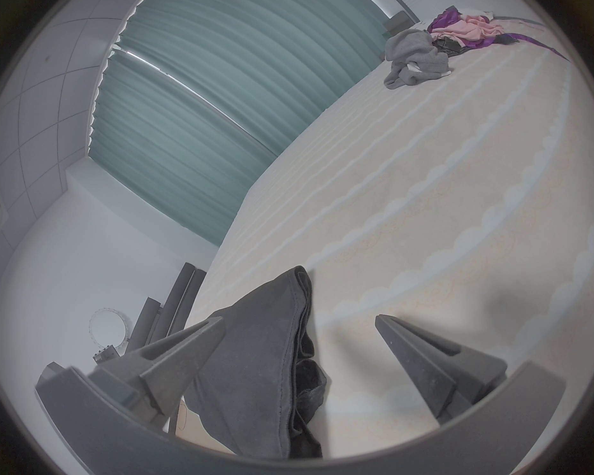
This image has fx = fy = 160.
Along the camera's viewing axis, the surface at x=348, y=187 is 0.23 m out.
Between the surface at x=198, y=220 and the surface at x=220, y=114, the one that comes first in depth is the surface at x=220, y=114.
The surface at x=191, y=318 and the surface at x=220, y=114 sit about 1.62 m from each other.
